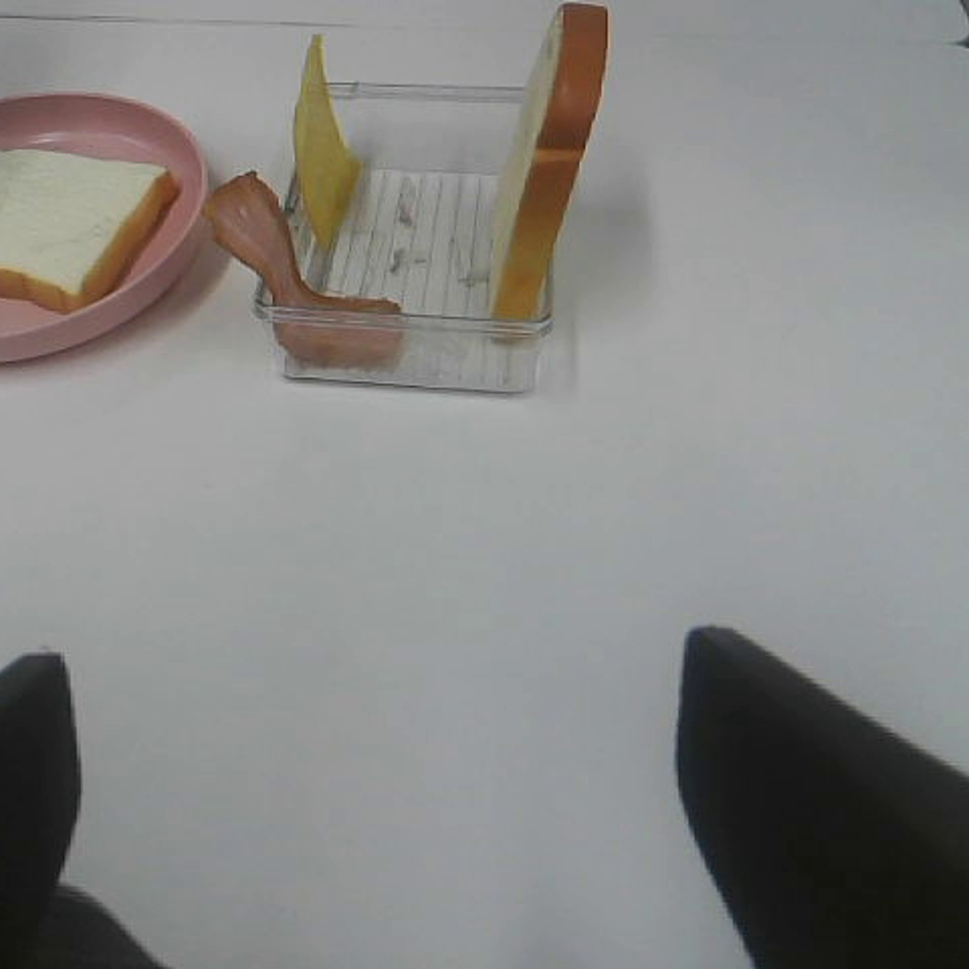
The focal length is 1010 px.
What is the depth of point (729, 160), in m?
0.57
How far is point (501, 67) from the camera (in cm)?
65.0
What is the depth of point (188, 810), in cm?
35.1
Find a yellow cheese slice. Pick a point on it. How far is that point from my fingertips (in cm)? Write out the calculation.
Where the fingertips would meet: at (364, 709), depth ≈ 12.0 cm
Yellow cheese slice: at (328, 166), depth ≈ 53.9 cm
Forward = object depth - fingertip depth = 53.9 - 12.0 = 41.9 cm
Right of the fingertips ≈ -1.9 cm
Down from the fingertips ≈ -18.1 cm
Distance = √(forward² + right² + down²) = √(41.9² + (-1.9)² + (-18.1)²) = 45.7 cm
